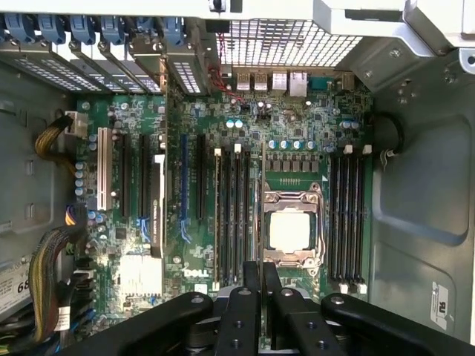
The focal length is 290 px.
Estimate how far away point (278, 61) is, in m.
0.268
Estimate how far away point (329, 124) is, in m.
0.318
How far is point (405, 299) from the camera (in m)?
0.256
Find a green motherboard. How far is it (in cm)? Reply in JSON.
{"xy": [226, 144], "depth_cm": 30.4}
